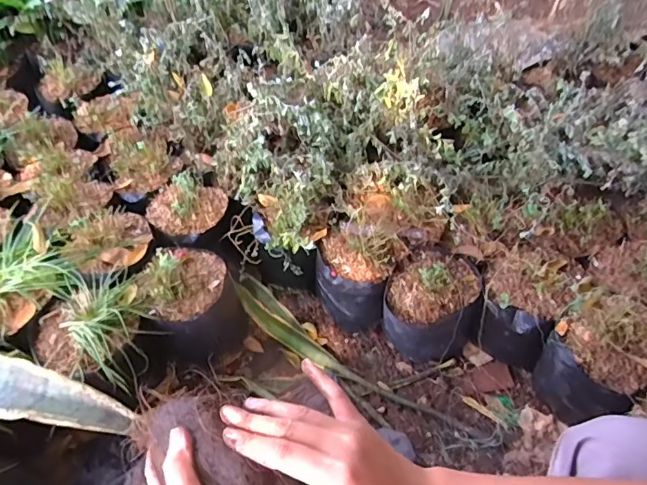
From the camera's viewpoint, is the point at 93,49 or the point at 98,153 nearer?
the point at 98,153

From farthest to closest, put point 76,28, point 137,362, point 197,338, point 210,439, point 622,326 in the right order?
1. point 76,28
2. point 197,338
3. point 137,362
4. point 622,326
5. point 210,439

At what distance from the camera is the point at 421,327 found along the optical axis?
71.7 cm

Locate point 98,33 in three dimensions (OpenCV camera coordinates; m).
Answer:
(-0.534, -0.499, 1.075)

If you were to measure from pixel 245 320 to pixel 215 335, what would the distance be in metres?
0.061

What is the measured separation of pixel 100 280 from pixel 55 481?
305 millimetres

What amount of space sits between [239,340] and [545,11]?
4.814ft

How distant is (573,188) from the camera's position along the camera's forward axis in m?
0.770

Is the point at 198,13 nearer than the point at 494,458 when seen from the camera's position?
No

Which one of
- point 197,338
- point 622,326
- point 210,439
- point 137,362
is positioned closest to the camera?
point 210,439

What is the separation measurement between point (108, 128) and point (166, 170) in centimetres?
26.0

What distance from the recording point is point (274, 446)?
0.293 meters

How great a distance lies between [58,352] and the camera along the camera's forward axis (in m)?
0.672

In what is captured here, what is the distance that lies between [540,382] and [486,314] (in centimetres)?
13.0

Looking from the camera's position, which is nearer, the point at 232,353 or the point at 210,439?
the point at 210,439

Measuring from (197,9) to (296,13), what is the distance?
0.846 ft

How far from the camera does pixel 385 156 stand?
87.4 centimetres

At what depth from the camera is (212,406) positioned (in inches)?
13.02

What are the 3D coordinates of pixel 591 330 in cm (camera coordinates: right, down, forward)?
(36.7, 12.1, 61.1)

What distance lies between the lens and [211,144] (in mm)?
989

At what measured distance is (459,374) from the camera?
78.6 cm

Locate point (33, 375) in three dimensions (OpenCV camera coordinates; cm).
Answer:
(-22.8, 10.4, 36.5)

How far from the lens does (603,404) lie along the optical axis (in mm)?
596
